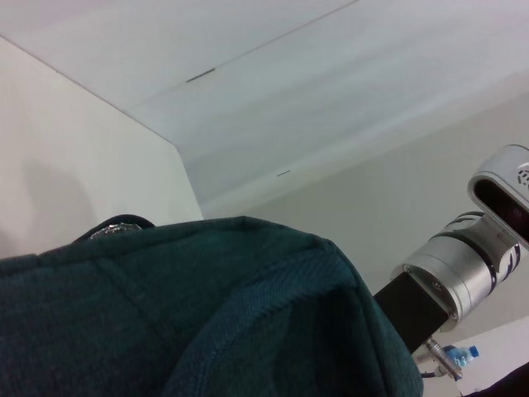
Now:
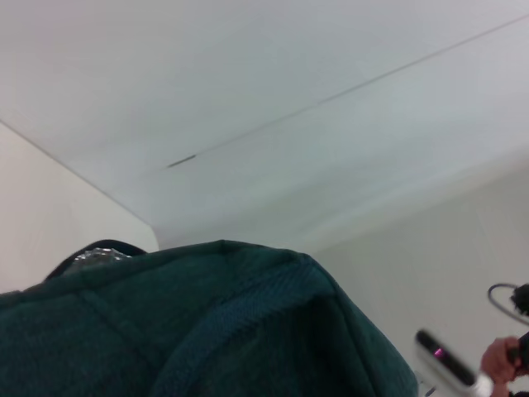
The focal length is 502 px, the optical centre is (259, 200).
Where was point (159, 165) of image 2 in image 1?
[177, 81]
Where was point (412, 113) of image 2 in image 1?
[454, 12]
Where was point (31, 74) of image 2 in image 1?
out of view
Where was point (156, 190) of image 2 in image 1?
[176, 108]
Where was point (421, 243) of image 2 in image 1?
[457, 156]
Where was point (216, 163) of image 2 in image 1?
[237, 76]
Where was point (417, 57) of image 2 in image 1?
out of view
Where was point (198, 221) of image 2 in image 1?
[223, 139]
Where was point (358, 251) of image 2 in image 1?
[390, 165]
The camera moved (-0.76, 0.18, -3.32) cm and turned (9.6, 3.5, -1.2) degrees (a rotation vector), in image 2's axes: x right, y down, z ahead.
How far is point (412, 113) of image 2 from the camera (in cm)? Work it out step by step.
In image 1: (454, 12)
Lens distortion: small
Corrected for the turn = (454, 12) rotated by (-9.6, -3.5, 1.2) degrees = (414, 109)
Parallax in y = 109 − 113 = -4 px, too small to triangulate
Depth ≈ 82.3 cm
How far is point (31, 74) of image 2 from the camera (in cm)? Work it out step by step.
In image 1: out of view, so can't triangulate
Depth ≈ 47.5 cm
